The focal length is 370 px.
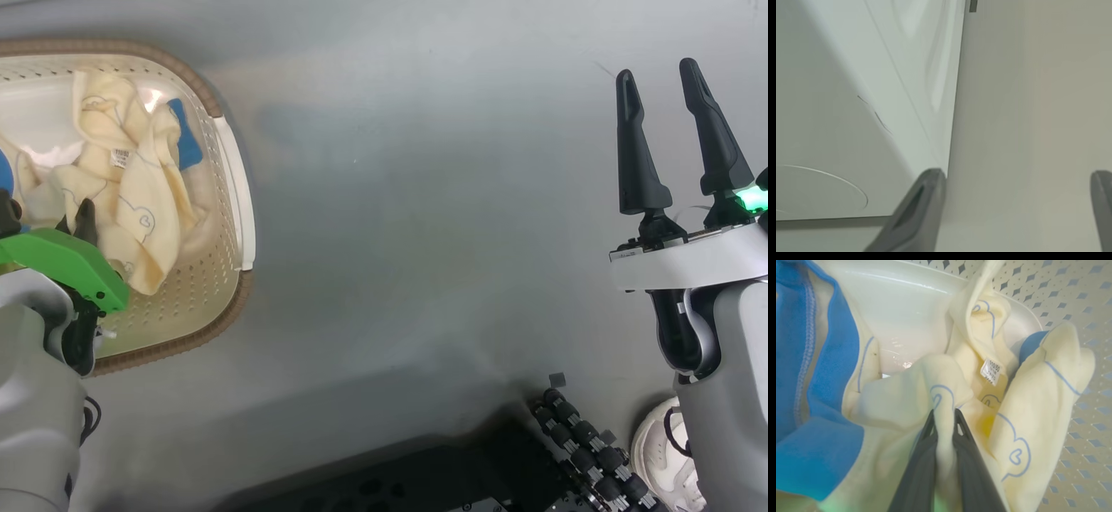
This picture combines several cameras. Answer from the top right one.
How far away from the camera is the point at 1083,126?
1.442 feet

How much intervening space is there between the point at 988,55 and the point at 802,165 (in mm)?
333

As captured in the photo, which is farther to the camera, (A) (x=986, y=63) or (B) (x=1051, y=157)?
(A) (x=986, y=63)

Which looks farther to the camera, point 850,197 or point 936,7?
point 936,7

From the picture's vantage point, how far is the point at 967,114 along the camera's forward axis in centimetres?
49.2

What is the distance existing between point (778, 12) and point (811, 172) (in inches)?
6.18

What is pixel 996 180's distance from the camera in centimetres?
41.8

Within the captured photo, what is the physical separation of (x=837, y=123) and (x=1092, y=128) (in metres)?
0.304

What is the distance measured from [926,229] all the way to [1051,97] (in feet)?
1.388

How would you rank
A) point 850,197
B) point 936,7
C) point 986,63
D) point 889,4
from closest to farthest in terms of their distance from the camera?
point 889,4 < point 850,197 < point 936,7 < point 986,63

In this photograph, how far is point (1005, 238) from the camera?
14.63 inches

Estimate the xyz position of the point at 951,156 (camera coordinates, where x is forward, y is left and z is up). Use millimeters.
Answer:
(454, -9, -38)

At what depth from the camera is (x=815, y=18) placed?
0.196 metres

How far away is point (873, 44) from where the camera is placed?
0.255m

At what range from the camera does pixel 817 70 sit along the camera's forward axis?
221 mm

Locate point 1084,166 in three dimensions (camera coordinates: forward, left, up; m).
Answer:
(0.404, -0.158, -0.046)

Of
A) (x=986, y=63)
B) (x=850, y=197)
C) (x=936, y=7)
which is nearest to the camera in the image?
(x=850, y=197)

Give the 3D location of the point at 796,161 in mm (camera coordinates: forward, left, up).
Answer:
(303, 112, -28)

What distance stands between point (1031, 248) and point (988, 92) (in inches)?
8.92

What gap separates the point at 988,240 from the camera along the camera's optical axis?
375 millimetres

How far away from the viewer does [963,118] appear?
48.9 centimetres

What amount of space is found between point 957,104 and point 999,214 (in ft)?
0.571
